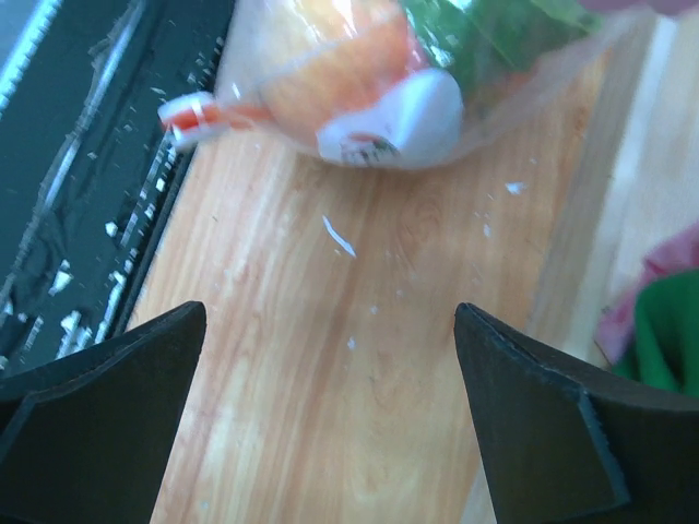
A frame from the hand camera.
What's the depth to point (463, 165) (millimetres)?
Maybe 313 millimetres.

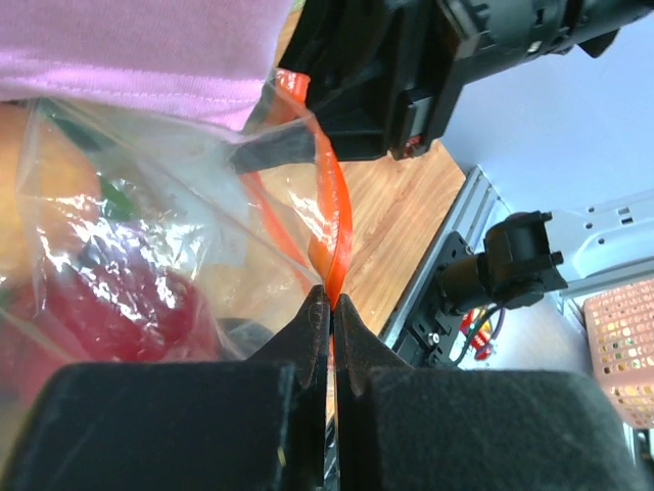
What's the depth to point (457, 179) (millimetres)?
Maybe 660 millimetres.

